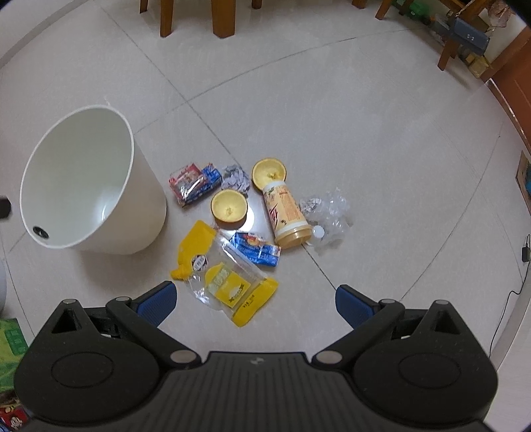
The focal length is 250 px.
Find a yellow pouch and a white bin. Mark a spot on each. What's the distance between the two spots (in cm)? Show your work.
Yellow pouch: at (222, 278), depth ≈ 47.9 cm
White bin: at (91, 192), depth ≈ 46.6 cm
Difference across the image ≈ 35.7 cm
Depth difference = 47.9 - 46.6 = 1.3 cm
Straight-line distance = sqrt(difference across the image^2 + depth difference^2) = sqrt(35.7^2 + 1.3^2) = 35.7 cm
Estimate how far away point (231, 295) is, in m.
0.478
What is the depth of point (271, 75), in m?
0.650
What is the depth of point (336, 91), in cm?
65.6
